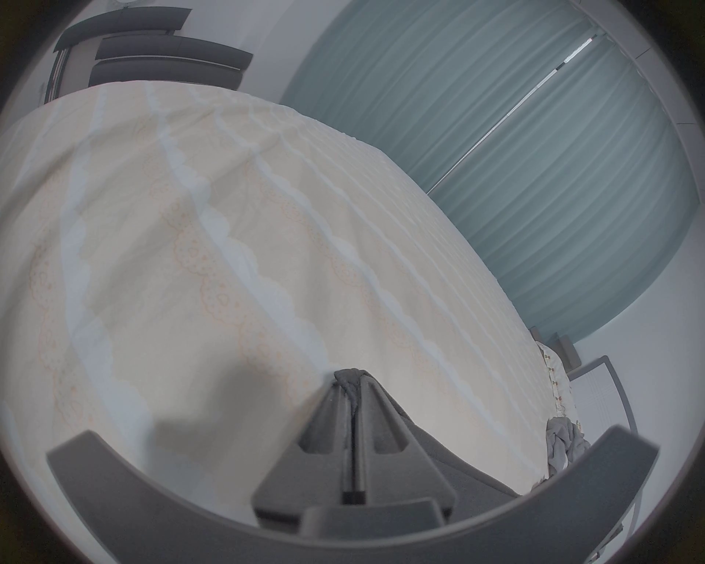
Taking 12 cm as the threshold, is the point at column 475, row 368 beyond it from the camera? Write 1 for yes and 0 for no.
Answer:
1
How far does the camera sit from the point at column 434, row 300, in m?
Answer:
0.201 m
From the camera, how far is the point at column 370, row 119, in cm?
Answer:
111.5 cm
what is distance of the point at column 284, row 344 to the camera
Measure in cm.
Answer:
8.0 cm
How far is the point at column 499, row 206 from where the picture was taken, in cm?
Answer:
96.8 cm
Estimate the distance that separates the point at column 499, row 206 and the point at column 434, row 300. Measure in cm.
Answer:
124.1 cm
